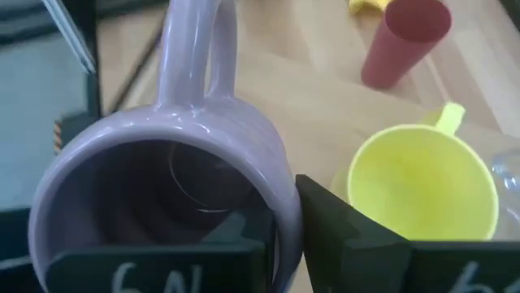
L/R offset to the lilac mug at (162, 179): Left 5.7 cm.
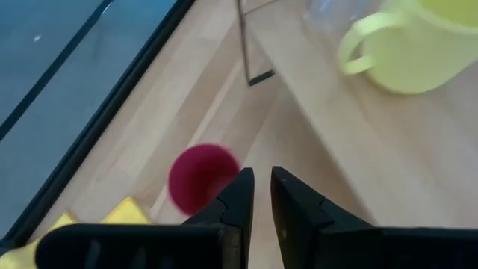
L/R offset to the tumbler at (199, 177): Left 6.3 cm.
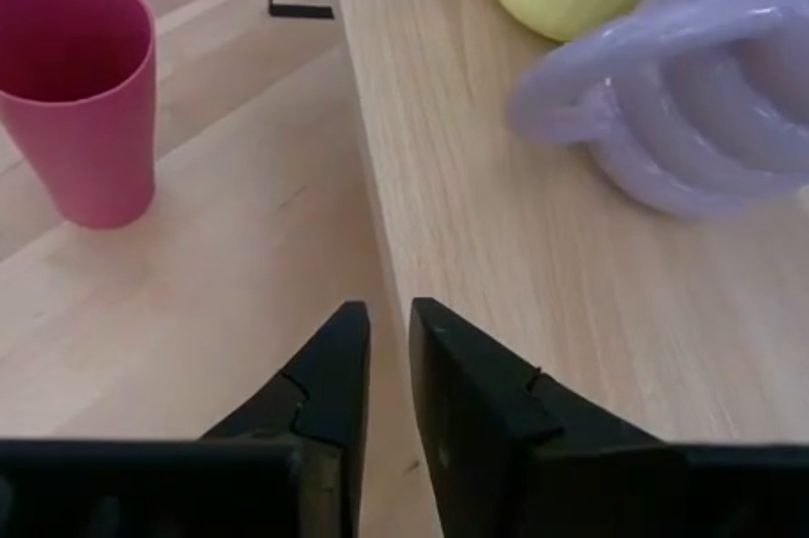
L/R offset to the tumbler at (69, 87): Left 14.6 cm.
